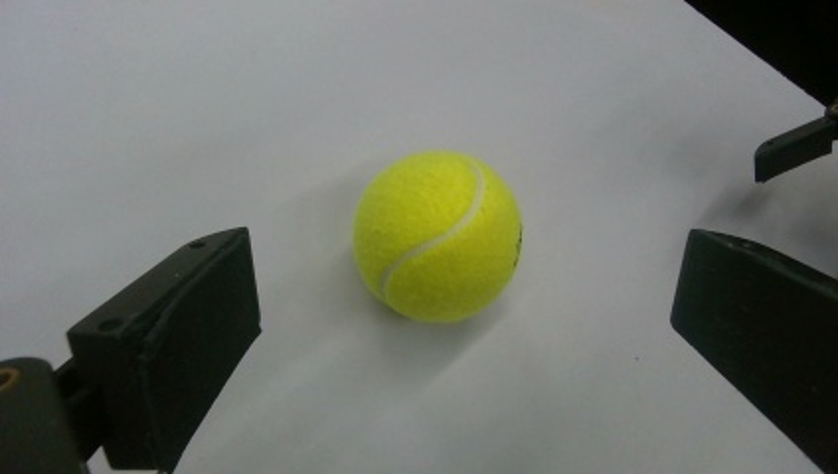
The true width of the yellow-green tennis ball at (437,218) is 6.0 cm.
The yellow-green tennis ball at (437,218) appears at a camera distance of 14.1 cm.
